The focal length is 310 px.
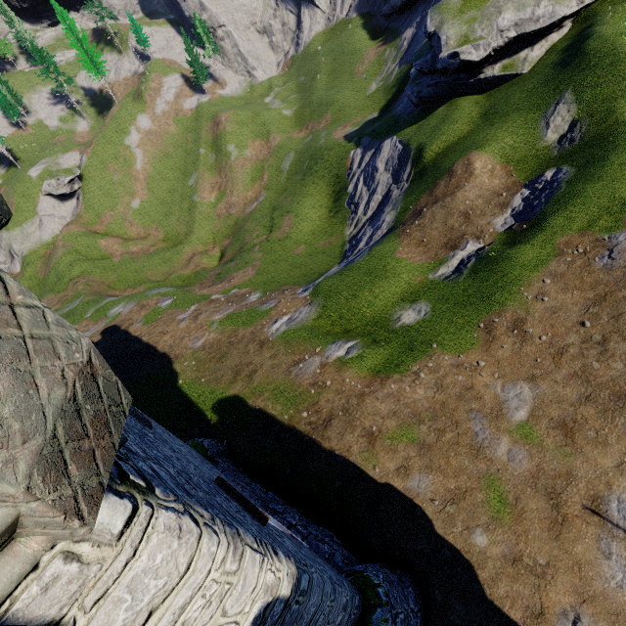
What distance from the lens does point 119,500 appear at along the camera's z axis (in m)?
2.51

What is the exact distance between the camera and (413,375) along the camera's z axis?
17.4 m

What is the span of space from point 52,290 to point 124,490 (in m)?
57.8

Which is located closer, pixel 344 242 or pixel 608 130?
pixel 608 130

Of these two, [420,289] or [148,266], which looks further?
[148,266]

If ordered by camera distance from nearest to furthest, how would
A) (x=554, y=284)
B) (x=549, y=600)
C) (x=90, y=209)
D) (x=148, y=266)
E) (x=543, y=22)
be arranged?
(x=549, y=600)
(x=554, y=284)
(x=543, y=22)
(x=148, y=266)
(x=90, y=209)

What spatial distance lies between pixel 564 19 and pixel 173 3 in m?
75.3

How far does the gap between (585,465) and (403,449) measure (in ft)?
23.0

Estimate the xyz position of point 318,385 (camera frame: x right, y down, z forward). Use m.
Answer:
(0.33, 4.48, 19.25)

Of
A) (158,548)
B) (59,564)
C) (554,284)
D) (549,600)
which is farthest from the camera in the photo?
(554,284)

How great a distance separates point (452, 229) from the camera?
24562 mm

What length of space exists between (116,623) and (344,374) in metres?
16.9

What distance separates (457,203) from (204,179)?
156 feet

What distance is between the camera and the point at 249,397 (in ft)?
68.0

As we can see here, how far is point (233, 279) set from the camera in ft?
125

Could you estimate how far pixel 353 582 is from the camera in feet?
32.6

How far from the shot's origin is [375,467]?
14.6m

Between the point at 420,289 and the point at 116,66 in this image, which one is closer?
the point at 420,289

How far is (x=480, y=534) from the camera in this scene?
1195 cm

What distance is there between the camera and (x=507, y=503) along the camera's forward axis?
1240 centimetres

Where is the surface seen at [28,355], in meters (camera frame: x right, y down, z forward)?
(-1.40, 0.21, 1.54)

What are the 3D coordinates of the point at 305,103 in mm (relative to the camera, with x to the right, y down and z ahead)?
(-1370, -39171, 58438)

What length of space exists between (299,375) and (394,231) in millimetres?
16181
